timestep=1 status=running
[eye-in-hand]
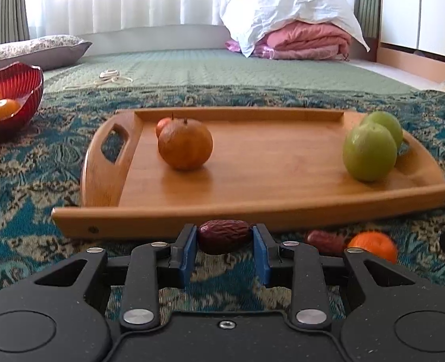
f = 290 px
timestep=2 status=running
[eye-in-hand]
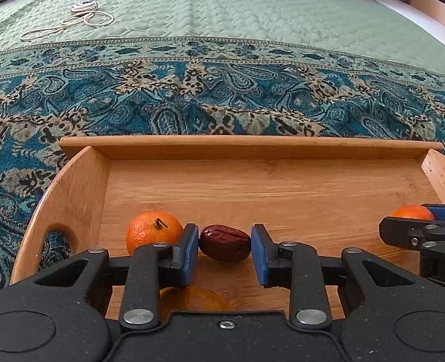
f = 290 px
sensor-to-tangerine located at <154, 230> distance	158mm
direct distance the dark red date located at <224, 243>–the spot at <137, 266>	77mm
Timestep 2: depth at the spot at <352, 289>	80mm
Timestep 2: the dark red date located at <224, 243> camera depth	159mm
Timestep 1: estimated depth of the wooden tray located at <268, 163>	306mm
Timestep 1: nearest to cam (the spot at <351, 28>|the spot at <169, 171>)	The spot at <169, 171>
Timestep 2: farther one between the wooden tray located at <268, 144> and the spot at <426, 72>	The spot at <426, 72>
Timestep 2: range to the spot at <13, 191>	198mm
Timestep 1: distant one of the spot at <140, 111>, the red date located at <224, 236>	The spot at <140, 111>
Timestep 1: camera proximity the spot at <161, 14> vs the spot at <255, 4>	The spot at <255, 4>
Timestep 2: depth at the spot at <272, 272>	100mm
